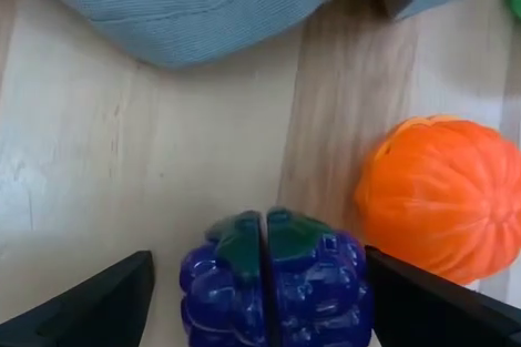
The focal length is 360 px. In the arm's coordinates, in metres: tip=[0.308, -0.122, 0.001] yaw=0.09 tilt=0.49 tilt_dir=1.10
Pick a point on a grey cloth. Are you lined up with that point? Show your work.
Grey cloth: at (183, 23)
Spot straight below the gripper: (251, 265)
Offset right in the image ≈ -0.023 m
Offset up in the image ≈ 0.065 m
Image right, in the arm's axes = (cos(yaw), sin(yaw)) = (cos(0.09), sin(0.09)) = (0.996, 0.090)
Image up, in the arm's axes = (-sin(yaw), cos(yaw)) = (-0.090, 0.996)
Move = offset right * image right + offset up * image up = -0.023 * (0.996, 0.090) + 0.065 * (-0.090, 0.996) = (-0.029, 0.063) m
Goal = tip + move = (0.308, -0.122) + (-0.029, 0.063) = (0.279, -0.059) m
Length of the move = sqrt((-0.029)^2 + 0.063^2) = 0.069 m
Lined up (within 0.02 m)? 0.069 >= 0.02, so no
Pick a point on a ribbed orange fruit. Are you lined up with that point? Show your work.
Ribbed orange fruit: at (447, 200)
Spot straight below the gripper: (251, 265)
Offset right in the image ≈ 0.047 m
Offset up in the image ≈ 0.019 m
Image right, in the arm's axes = (cos(yaw), sin(yaw)) = (cos(0.09), sin(0.09)) = (0.996, 0.090)
Image up, in the arm's axes = (-sin(yaw), cos(yaw)) = (-0.090, 0.996)
Move = offset right * image right + offset up * image up = 0.047 * (0.996, 0.090) + 0.019 * (-0.090, 0.996) = (0.045, 0.023) m
Goal = tip + move = (0.308, -0.122) + (0.045, 0.023) = (0.353, -0.099) m
Length of the move = sqrt(0.045^2 + 0.023^2) = 0.051 m
Lined up (within 0.02 m)? 0.051 >= 0.02, so no
